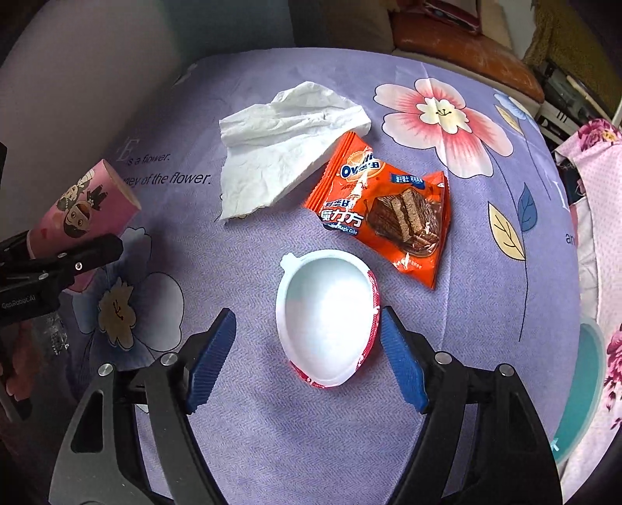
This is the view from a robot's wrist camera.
In the robot's view, is the small white plastic tub located at <327, 319> wider than 1 inch? True or false?
=> true
Against the orange snack wrapper, is the crumpled white tissue positioned right or left in this shot?
=> left
To put the crumpled white tissue at the small white plastic tub located at <327, 319>, which way in the frame must it move? Answer with up or down.
=> down
Vertically in the image, from the small white plastic tub located at <327, 319> to the orange snack wrapper: up or down?
=> up
